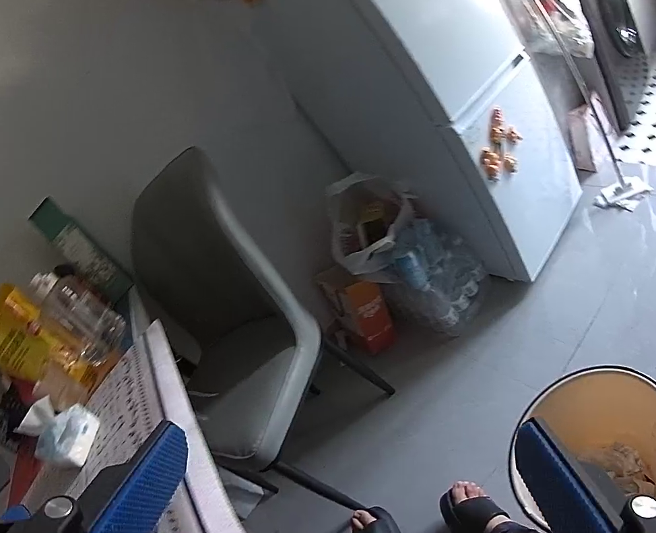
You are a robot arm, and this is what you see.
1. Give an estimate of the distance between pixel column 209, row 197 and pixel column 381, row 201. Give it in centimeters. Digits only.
59.9
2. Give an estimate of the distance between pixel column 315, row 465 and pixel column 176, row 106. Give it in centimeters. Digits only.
115.5
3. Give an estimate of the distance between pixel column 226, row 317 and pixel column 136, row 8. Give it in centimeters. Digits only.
96.6
